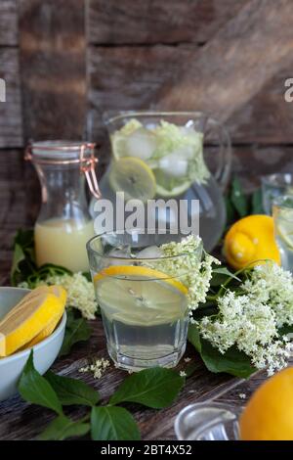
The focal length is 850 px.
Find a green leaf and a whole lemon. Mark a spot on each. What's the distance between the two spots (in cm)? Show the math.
Green leaf: pixel (149, 388), depth ≈ 69.3 cm
Whole lemon: pixel (251, 242), depth ≈ 92.5 cm
Offset in the image plane ≈ 16.0 cm
Depth offset = 92.5 − 69.3 = 23.2 cm
Total distance = √(offset in the image plane² + depth offset²) = √(16.0² + 23.2²) = 28.2 cm
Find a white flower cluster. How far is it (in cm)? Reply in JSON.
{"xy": [188, 267], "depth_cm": 72.1}
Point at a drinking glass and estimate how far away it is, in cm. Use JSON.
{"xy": [140, 299], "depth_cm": 72.0}
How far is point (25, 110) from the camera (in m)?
1.19
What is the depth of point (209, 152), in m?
1.22
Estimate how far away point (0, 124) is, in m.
1.20
